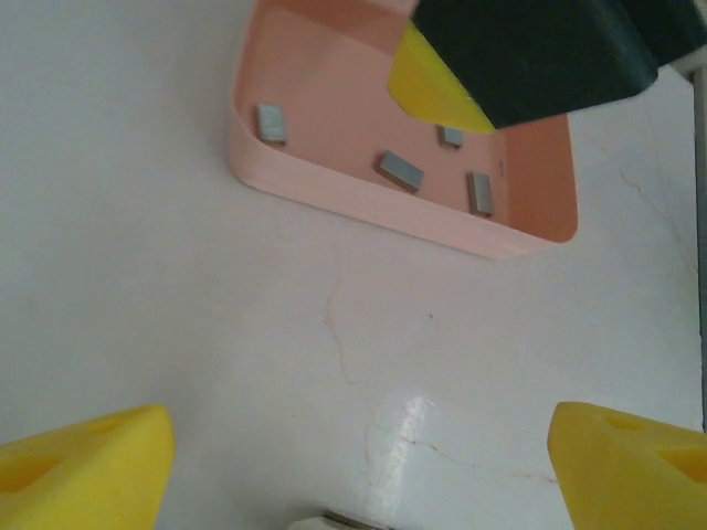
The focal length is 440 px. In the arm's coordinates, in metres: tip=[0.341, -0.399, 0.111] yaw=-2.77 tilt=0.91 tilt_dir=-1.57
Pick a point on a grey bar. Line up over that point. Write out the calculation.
Grey bar: at (393, 168)
Where the gripper would land: (266, 432)
Error right in the picture ≈ 0.059 m
Error up in the picture ≈ 0.132 m
Picture right, in the arm's axes = (cos(yaw), sin(yaw)) = (cos(-2.77), sin(-2.77)) = (-0.932, -0.363)
Picture up, in the arm's axes = (-sin(yaw), cos(yaw)) = (0.363, -0.932)
Move = error right · picture right + error up · picture up = 0.059 · (-0.932, -0.363) + 0.132 · (0.363, -0.932) = (-0.007, -0.144) m
Goal = tip + move = (0.341, -0.399) + (-0.007, -0.144) = (0.334, -0.543) m
Distance to move = √((-0.007)² + (-0.144)²) = 0.144 m
Lined up to begin with (within 0.02 m)? 0.144 ≥ 0.02, so no
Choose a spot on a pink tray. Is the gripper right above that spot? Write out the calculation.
Pink tray: at (317, 55)
Where the gripper would land: (266, 432)
Error right in the picture ≈ 0.014 m
Error up in the picture ≈ 0.194 m
Picture right, in the arm's axes = (cos(yaw), sin(yaw)) = (cos(-2.77), sin(-2.77)) = (-0.932, -0.363)
Picture up, in the arm's axes = (-sin(yaw), cos(yaw)) = (0.363, -0.932)
Move = error right · picture right + error up · picture up = 0.014 · (-0.932, -0.363) + 0.194 · (0.363, -0.932) = (0.057, -0.186) m
Goal = tip + move = (0.341, -0.399) + (0.057, -0.186) = (0.398, -0.585) m
Distance to move = √(0.057² + (-0.186)²) = 0.195 m
Lined up (within 0.02 m)? 0.195 ≥ 0.02, so no
